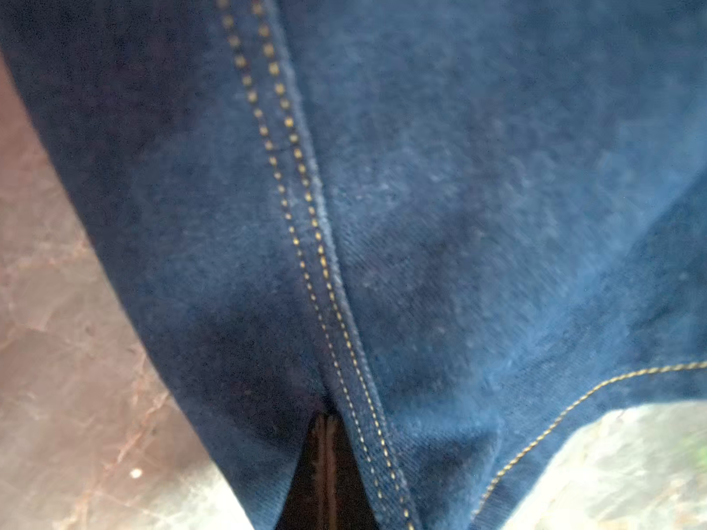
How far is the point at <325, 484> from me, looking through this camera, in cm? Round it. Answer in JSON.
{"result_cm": 7}
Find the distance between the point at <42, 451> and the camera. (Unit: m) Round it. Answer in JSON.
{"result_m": 0.08}
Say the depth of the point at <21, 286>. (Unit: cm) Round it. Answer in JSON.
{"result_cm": 7}
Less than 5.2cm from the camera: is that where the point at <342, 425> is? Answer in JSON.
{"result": false}
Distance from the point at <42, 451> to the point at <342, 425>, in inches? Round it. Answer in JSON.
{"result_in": 3}
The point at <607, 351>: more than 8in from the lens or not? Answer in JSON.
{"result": false}
